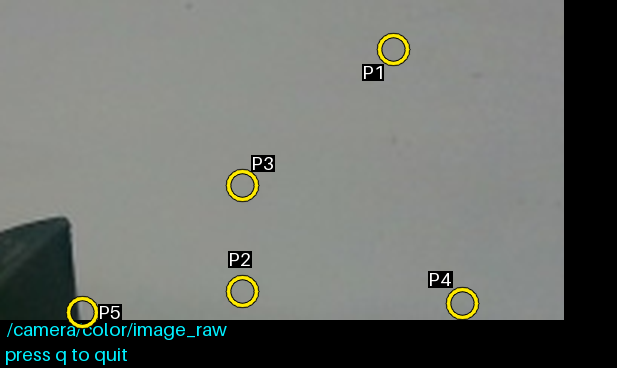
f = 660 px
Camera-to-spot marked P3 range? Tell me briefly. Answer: Looks like 9.3 in.
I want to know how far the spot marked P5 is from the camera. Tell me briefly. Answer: That's 8.1 in.
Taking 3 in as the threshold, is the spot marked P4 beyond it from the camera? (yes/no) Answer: Yes
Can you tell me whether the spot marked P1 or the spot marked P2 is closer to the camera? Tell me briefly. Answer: The closer one is the spot marked P2.
